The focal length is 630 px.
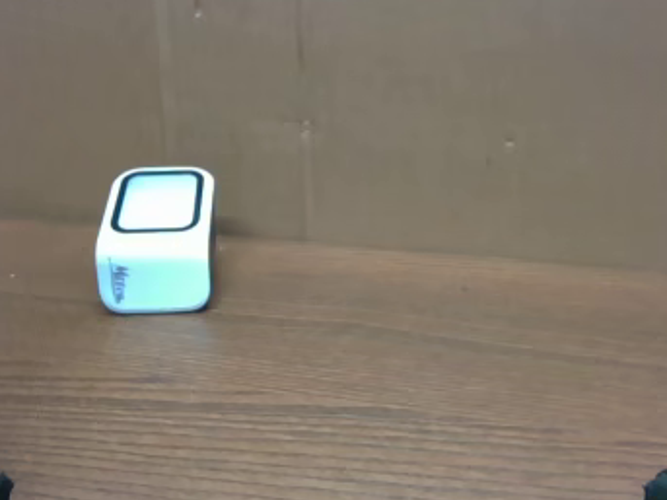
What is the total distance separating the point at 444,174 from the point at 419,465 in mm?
316

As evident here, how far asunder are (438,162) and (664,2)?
223 millimetres

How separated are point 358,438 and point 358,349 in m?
0.101

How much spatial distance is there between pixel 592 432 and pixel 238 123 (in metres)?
0.424

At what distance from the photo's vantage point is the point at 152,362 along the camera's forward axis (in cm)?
45.2

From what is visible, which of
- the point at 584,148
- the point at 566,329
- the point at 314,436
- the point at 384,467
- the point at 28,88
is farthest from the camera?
the point at 28,88

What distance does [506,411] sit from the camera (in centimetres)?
40.2

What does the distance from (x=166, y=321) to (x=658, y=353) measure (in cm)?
38.0

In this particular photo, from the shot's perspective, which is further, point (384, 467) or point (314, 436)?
point (314, 436)

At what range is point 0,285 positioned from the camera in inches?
22.35

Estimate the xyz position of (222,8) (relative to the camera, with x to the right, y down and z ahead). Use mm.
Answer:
(-102, -222, 587)

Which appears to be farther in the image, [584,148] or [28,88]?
[28,88]

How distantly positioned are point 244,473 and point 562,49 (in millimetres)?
426

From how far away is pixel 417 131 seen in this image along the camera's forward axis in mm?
590

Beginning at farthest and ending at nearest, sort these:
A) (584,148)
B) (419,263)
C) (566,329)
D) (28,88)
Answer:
(28,88), (419,263), (584,148), (566,329)

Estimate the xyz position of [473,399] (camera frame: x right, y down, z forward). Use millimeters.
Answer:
(93, 99, 413)

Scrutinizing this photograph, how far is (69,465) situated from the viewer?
356 millimetres

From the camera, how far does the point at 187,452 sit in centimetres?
36.8

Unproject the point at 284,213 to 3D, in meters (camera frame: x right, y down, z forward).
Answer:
(-0.049, -0.038, 0.652)

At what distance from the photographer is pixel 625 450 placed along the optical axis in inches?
14.47

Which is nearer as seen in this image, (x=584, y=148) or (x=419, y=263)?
(x=584, y=148)

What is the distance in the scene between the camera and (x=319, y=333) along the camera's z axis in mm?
489

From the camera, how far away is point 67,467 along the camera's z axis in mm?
355
